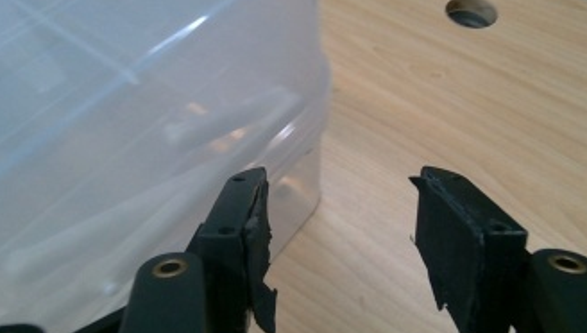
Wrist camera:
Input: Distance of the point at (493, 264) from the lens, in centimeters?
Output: It's roughly 7.0 centimeters from the lens.
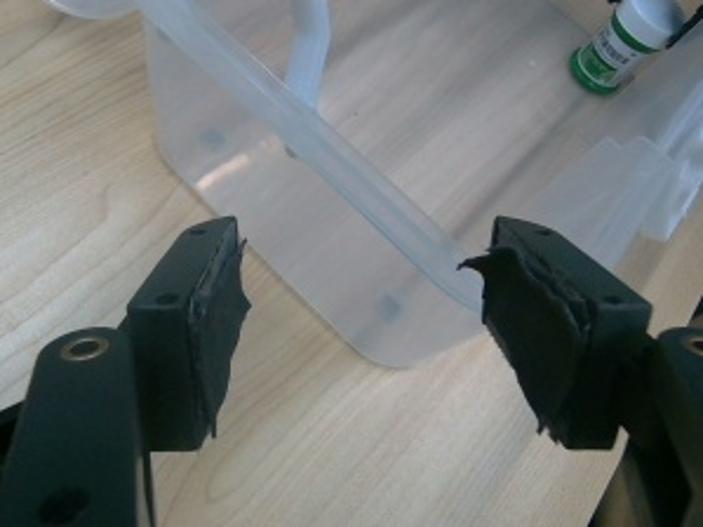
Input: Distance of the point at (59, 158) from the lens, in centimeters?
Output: It's roughly 22.4 centimeters from the lens.
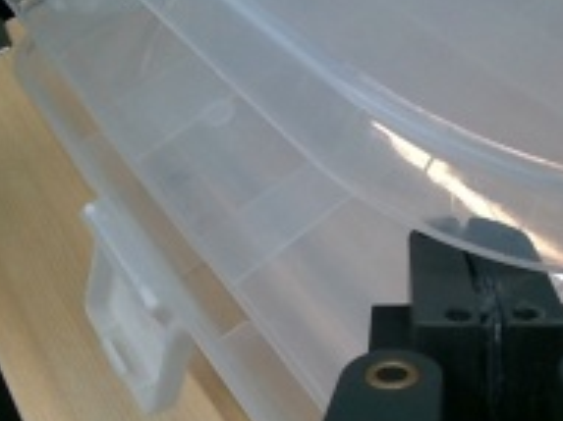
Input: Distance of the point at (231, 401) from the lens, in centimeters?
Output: It's roughly 30.0 centimeters from the lens.
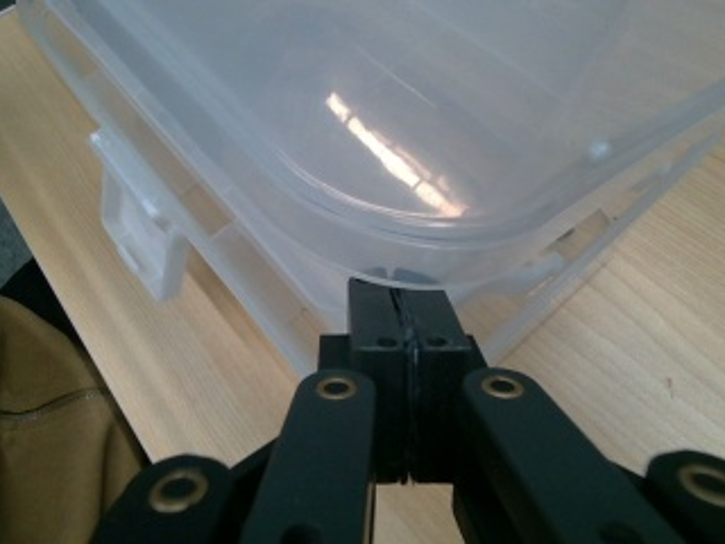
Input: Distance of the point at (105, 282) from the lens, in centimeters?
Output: It's roughly 30.3 centimeters from the lens.
